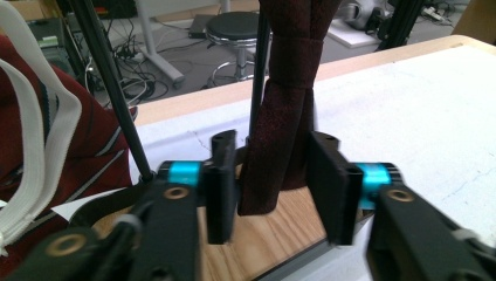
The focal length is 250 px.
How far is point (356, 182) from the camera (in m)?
0.075
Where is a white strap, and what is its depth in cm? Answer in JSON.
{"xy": [15, 219], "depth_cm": 10.4}
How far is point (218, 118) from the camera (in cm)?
29.1
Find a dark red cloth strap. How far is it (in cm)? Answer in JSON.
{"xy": [295, 52], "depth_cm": 8.7}
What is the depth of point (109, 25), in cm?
215.0
